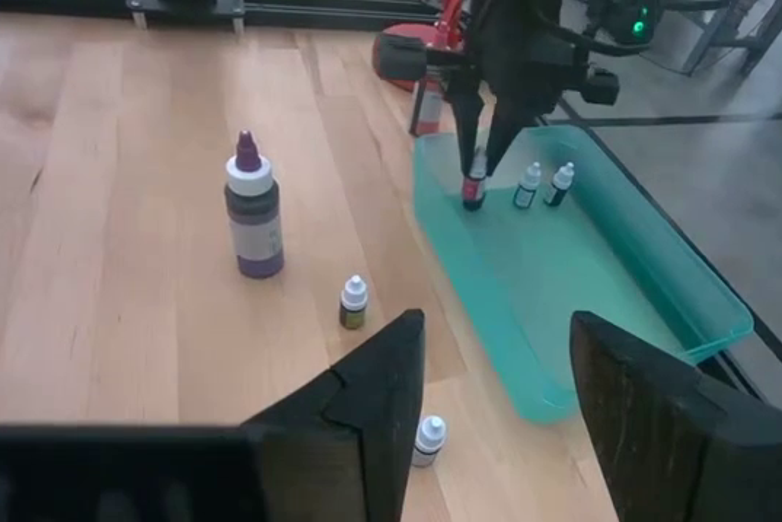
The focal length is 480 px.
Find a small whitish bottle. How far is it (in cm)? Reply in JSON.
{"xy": [529, 182], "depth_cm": 45.7}
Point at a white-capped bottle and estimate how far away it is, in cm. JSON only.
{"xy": [561, 181], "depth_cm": 46.8}
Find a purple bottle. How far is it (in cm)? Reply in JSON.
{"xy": [251, 190], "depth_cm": 30.1}
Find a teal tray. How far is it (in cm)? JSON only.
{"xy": [542, 261], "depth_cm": 43.6}
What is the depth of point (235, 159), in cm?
30.0
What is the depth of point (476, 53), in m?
0.331
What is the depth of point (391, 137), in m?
0.516
